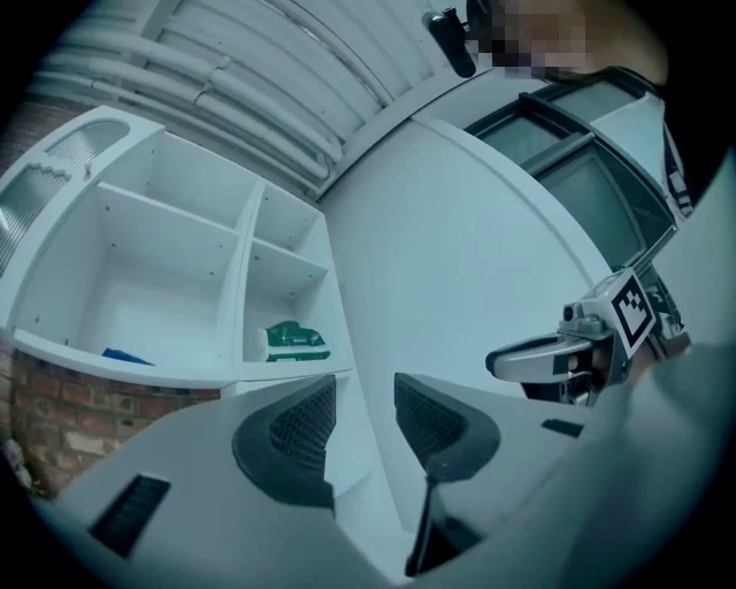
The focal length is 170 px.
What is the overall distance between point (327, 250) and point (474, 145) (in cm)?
91.3

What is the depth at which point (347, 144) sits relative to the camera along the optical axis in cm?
118.8

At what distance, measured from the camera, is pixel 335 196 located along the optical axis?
132.9 centimetres

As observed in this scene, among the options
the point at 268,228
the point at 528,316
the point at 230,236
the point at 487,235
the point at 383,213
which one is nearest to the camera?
the point at 230,236

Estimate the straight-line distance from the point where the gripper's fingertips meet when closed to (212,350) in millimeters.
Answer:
506

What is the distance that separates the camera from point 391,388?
0.703 metres

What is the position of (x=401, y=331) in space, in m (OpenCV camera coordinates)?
(0.149, 0.173, 0.732)

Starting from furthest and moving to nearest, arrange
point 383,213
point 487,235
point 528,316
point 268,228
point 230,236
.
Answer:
point 383,213 > point 268,228 > point 487,235 > point 528,316 > point 230,236

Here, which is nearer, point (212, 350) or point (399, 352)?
point (212, 350)

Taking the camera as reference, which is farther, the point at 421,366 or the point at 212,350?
the point at 421,366

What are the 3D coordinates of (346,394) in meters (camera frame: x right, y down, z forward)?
(-0.056, 0.276, 0.427)

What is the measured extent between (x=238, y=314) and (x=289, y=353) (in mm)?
131

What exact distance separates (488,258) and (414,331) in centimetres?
40.8

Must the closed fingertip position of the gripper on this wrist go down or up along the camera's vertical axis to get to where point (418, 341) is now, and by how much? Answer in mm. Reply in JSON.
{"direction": "down", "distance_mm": 147}

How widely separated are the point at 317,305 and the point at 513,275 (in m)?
0.685

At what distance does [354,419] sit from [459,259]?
657 millimetres

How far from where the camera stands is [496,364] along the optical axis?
0.143 meters

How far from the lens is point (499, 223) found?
0.551 metres

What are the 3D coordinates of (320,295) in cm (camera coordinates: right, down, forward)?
(-16.0, 1.0, 57.5)

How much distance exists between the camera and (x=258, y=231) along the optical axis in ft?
2.189

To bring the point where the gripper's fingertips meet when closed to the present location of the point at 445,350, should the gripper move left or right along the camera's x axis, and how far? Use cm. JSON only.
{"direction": "right", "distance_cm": 28.4}

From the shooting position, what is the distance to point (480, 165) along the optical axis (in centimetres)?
62.5

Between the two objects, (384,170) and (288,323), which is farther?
(384,170)

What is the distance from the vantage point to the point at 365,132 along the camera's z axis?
3.560 ft

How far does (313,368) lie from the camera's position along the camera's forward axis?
0.351 metres

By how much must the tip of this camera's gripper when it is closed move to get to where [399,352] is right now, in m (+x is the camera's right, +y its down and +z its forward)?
(0.130, 0.208, 0.607)

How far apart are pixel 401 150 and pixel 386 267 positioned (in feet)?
2.783
